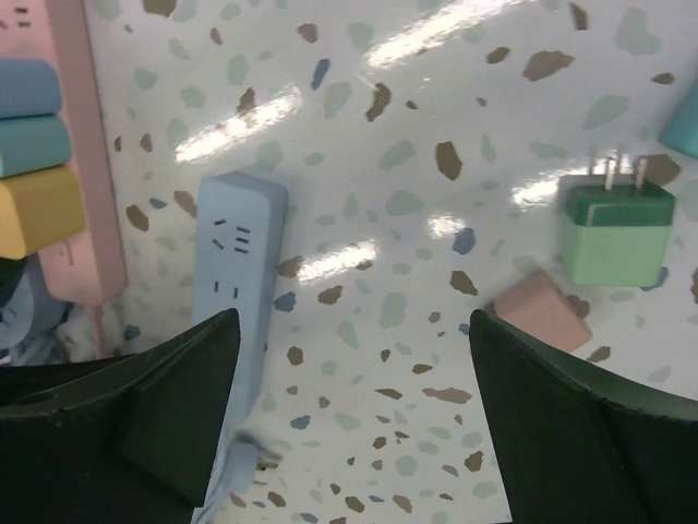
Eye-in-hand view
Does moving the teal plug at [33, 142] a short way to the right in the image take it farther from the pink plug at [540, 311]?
no
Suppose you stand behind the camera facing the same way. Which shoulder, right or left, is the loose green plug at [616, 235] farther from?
left
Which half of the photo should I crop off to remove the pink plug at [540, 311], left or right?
right
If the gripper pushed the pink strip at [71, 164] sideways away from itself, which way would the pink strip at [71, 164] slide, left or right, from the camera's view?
left
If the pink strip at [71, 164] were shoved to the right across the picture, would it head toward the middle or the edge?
the middle
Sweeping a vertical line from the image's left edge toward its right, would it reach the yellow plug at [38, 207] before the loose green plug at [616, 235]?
yes
